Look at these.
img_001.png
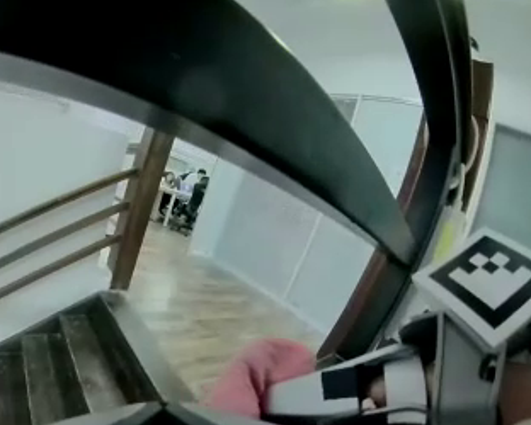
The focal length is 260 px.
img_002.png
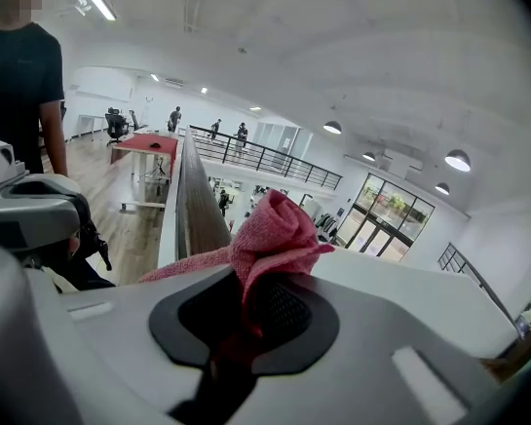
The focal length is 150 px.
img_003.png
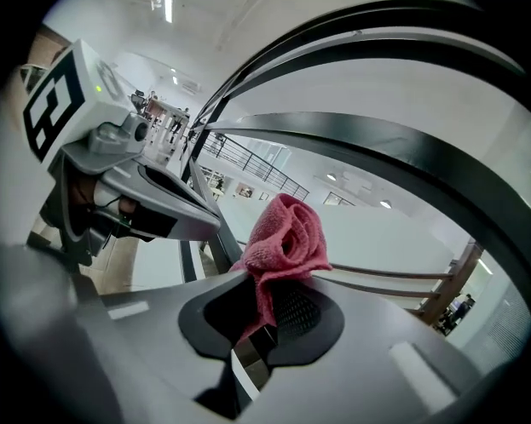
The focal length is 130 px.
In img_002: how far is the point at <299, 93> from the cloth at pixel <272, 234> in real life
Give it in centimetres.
477.1 centimeters
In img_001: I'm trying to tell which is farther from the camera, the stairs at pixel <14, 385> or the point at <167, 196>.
The point at <167, 196>
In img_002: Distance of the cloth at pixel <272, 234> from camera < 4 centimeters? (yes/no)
No
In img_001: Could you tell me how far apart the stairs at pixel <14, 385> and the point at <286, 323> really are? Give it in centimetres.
198.1 centimeters
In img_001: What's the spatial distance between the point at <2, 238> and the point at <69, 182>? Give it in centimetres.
45.3 centimeters
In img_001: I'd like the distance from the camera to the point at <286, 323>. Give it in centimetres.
207.7 centimeters
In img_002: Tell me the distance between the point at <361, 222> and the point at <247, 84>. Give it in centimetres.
672.3 centimeters
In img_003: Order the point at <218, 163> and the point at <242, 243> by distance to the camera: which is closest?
The point at <242, 243>
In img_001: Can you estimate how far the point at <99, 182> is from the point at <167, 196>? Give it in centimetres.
361.2 centimeters
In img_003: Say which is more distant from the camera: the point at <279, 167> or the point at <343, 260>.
The point at <279, 167>
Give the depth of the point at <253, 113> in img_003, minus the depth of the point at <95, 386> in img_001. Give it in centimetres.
314.8 centimeters
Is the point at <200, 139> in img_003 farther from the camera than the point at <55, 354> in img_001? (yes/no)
No
